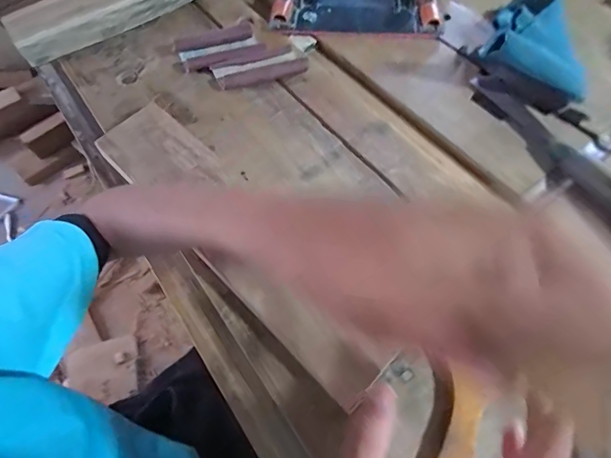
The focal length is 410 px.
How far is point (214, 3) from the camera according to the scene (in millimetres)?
575

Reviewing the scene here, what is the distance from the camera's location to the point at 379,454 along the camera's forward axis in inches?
8.43

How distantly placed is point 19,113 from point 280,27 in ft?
4.78

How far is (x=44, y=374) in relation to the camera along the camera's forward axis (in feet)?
0.87

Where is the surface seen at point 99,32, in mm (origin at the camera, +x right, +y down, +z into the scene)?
(-276, -263, 501)

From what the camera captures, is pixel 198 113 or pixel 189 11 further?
pixel 189 11

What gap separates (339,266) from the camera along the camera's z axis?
6.48 inches

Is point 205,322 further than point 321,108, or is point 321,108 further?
point 321,108

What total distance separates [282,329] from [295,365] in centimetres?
2.8

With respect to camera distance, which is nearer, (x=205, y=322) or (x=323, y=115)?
(x=205, y=322)

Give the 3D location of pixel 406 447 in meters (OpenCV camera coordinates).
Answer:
(0.069, 0.154, 0.311)

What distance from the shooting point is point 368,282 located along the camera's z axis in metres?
0.16

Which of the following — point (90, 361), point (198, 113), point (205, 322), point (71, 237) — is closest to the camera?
point (71, 237)

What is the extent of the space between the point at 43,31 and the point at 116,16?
0.301ft

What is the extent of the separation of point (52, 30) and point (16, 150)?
1.29m

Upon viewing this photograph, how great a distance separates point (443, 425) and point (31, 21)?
0.64 metres

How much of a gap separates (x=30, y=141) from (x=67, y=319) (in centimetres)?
151.3

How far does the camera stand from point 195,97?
1.513 feet

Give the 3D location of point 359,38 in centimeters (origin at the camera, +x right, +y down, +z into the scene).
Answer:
(6.7, -24.5, 51.0)

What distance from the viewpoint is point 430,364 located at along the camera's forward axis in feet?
1.07

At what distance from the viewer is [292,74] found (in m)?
0.47

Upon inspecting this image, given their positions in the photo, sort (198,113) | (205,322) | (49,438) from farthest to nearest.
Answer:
(198,113) > (205,322) > (49,438)

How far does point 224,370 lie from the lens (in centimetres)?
34.6
